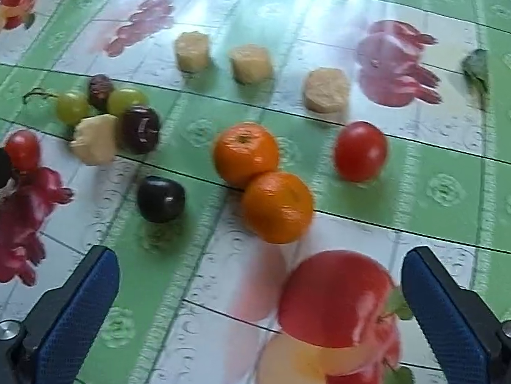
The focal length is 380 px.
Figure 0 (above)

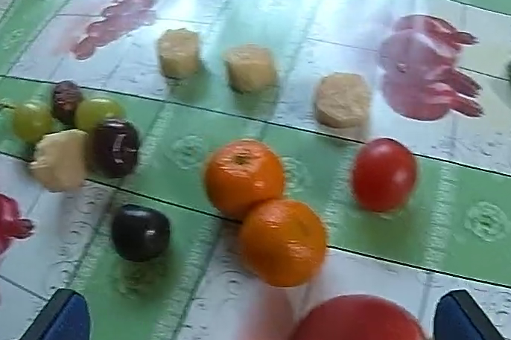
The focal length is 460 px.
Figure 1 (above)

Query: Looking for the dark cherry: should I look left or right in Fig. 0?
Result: Left
